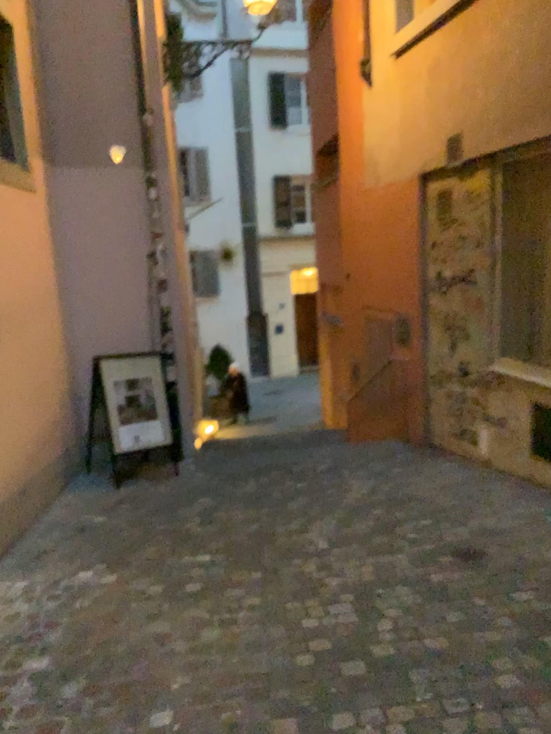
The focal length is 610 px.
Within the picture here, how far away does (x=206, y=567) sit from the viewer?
3.38 metres

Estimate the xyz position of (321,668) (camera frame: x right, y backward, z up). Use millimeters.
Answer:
(182, -2367, -1197)

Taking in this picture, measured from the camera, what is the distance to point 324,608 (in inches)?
112

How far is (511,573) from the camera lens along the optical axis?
2996 mm

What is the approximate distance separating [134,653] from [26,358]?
265cm

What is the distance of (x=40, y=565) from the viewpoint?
11.5 feet

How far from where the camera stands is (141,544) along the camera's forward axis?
12.3 feet

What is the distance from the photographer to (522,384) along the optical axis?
14.6 feet

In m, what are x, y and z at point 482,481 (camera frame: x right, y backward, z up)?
(1.53, -4.51, -0.91)

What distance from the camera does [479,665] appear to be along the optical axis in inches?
89.5

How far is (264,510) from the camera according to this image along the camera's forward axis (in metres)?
4.35

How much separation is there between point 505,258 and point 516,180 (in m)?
0.60

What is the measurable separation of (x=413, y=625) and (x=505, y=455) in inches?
92.9

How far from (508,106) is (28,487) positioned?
4298 mm

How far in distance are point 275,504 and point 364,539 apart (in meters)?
0.97

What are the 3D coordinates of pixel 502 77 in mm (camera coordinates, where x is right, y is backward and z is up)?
(1574, -4227, 1946)

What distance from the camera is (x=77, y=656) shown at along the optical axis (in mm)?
2541

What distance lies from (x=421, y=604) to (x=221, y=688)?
1.00m
